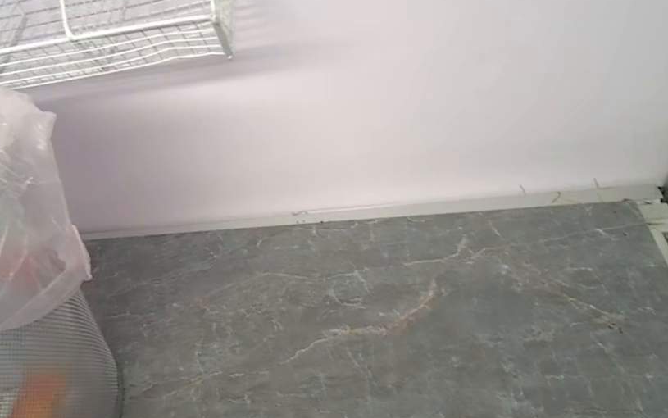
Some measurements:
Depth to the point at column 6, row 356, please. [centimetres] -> 34.3 centimetres
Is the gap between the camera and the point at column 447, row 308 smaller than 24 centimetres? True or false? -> false
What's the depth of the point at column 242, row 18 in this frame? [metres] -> 0.569 metres
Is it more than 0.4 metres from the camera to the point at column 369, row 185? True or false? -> true
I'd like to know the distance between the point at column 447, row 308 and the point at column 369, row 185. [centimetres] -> 18.0 centimetres
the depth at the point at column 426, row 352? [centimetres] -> 54.4 centimetres
